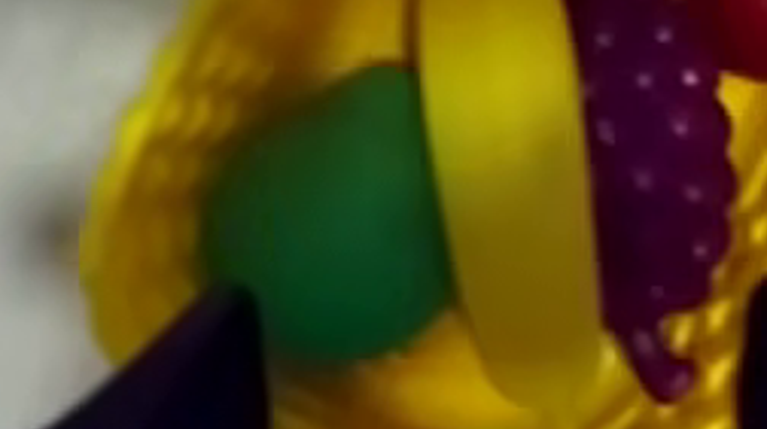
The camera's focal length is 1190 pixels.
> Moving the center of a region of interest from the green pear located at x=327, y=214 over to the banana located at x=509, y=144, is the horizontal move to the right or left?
Right.
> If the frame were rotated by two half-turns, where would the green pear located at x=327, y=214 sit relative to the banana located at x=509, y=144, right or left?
Left.
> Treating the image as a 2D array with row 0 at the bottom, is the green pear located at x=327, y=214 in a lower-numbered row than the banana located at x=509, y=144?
Yes.
